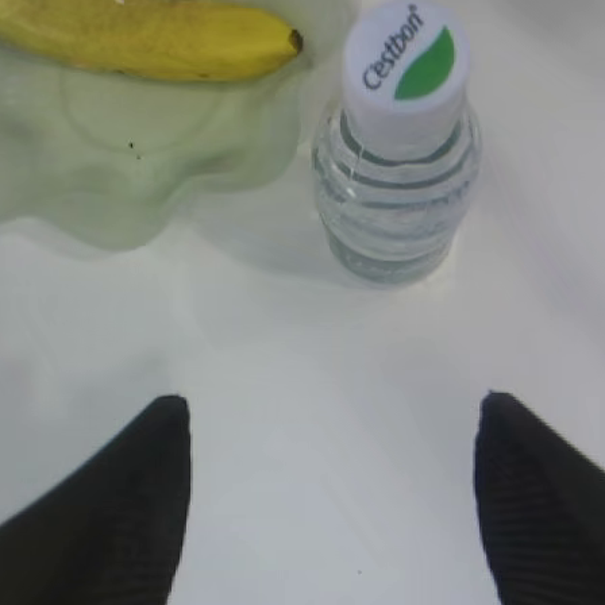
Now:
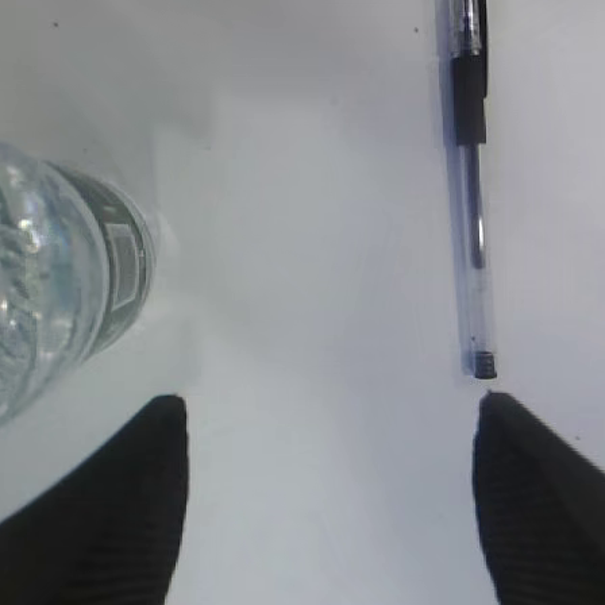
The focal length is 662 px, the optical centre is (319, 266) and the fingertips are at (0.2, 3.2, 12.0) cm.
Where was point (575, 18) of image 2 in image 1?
out of view
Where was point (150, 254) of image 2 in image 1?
[444, 248]
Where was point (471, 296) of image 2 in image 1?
out of view
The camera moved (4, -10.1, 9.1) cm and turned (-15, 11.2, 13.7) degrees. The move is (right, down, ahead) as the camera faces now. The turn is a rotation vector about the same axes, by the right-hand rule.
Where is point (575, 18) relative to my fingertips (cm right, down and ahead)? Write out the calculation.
Match in image 1: out of view, so can't triangulate
Depth by eye ≈ 24.2 cm
Right of the camera = (x - centre x) * depth / focal length = (575 - 319) * 24.2 / 662 = 9.4 cm
Down from the camera = (y - centre y) * depth / focal length = (18 - 266) * 24.2 / 662 = -9.1 cm
From the fingertips = (right, down, depth) - fingertips = (9.4, -9.1, 24.2) - (0.2, 3.2, 12.0) = (9.2, -12.3, 12.2) cm
Would the fingertips close on that exact spot? no
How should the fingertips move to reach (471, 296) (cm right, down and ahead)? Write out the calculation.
Match in image 1: out of view, so can't triangulate
Depth by eye ≈ 24.1 cm
Right of the camera = (x - centre x) * depth / focal length = (471 - 319) * 24.1 / 662 = 5.5 cm
Down from the camera = (y - centre y) * depth / focal length = (296 - 266) * 24.1 / 662 = 1.1 cm
From the fingertips = (right, down, depth) - fingertips = (5.5, 1.1, 24.1) - (0.2, 3.2, 12.0) = (5.3, -2.1, 12.1) cm
Would the fingertips close on that exact spot? no
